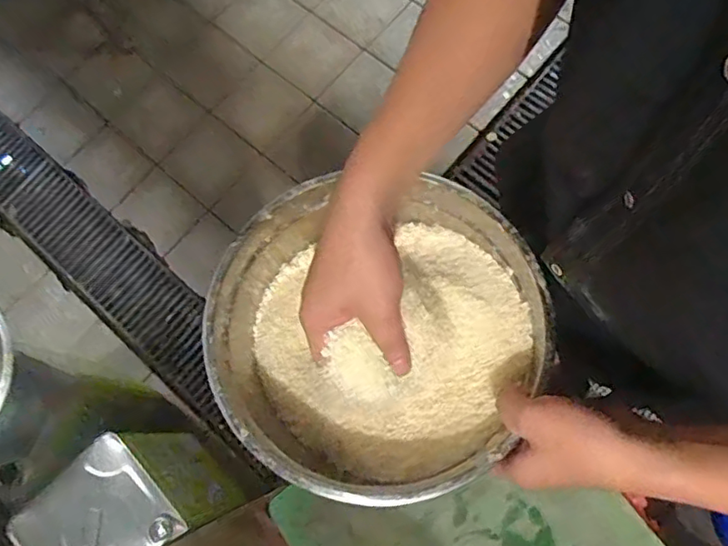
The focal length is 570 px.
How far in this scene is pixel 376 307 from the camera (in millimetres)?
404

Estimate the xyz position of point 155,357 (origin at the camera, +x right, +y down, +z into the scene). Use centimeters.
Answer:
(-52.5, 21.3, 142.2)

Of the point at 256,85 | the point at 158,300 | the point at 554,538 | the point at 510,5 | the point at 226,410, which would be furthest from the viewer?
the point at 256,85

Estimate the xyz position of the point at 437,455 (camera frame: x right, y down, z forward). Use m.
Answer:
(0.058, 0.144, 0.446)

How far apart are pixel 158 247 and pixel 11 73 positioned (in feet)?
2.395

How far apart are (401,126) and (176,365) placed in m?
1.178

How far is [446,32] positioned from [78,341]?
4.385 feet

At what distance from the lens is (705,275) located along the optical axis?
0.273 metres

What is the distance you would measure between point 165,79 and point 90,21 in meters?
0.379

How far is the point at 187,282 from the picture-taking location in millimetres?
1492

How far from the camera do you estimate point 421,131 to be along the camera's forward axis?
0.388 m

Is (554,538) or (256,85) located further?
(256,85)

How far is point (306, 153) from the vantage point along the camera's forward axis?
5.266ft

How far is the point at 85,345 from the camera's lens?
1.408 meters

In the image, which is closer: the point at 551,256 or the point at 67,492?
the point at 551,256

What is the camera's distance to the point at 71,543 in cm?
92.8

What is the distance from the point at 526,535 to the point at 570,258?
53.6cm

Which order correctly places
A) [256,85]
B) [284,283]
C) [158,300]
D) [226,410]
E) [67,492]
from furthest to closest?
[256,85] → [158,300] → [67,492] → [284,283] → [226,410]

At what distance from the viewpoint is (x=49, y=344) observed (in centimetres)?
139.6

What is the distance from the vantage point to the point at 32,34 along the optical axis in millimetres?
1629

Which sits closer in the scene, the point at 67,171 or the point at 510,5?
the point at 510,5

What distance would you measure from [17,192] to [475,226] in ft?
5.028

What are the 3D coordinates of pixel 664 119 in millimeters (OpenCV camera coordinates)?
(137, -70, 259)
